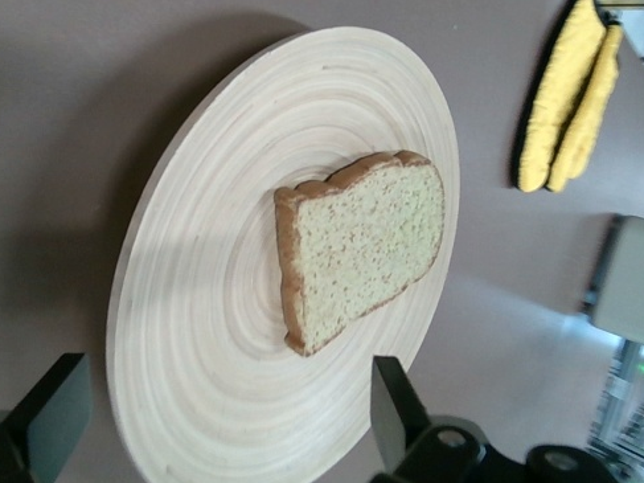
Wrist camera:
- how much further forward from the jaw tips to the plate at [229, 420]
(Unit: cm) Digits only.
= 14.3
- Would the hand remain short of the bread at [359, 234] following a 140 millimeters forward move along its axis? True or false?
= true
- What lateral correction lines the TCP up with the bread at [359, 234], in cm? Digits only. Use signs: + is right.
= +7.5
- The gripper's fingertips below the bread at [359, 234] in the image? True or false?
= true
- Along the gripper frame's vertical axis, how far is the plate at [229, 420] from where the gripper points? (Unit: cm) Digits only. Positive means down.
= +8.9
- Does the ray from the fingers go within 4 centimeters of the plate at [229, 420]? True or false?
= false
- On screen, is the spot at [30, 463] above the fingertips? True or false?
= false
